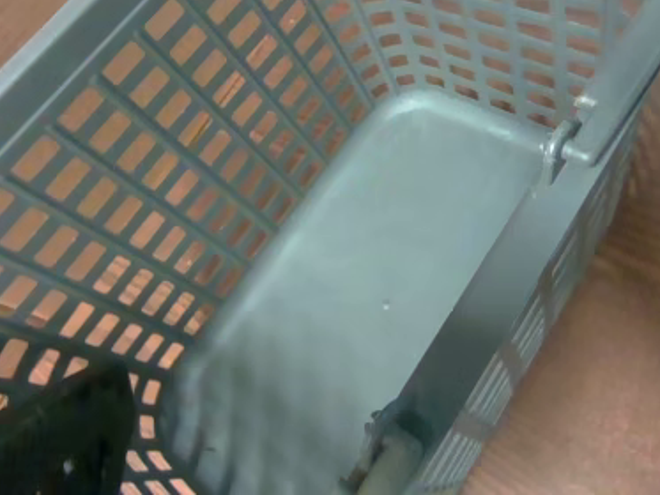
Relative to the jaws, the side-to-side position of the grey basket at x=138, y=211 is 17.4cm to the left.
In the pointing direction, the distance still to close between the jaws and the grey basket at x=138, y=211 is 26.0cm.
